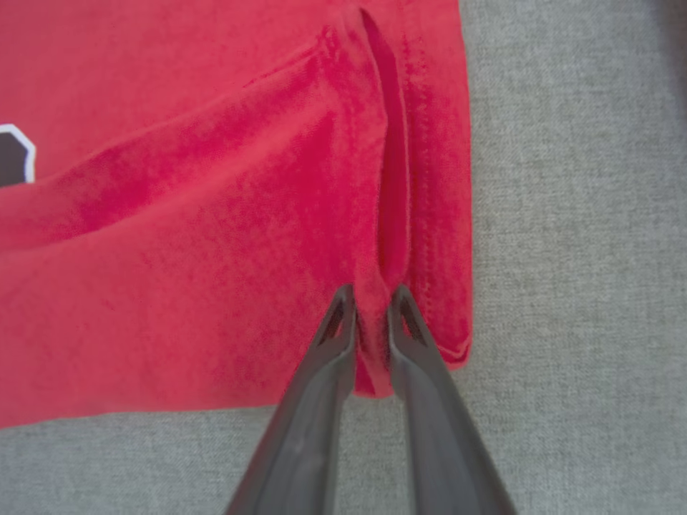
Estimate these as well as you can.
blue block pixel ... No blue block visible
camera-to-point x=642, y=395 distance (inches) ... 3.5
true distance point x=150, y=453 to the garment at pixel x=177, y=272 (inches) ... 2.3
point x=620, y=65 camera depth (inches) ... 3.7
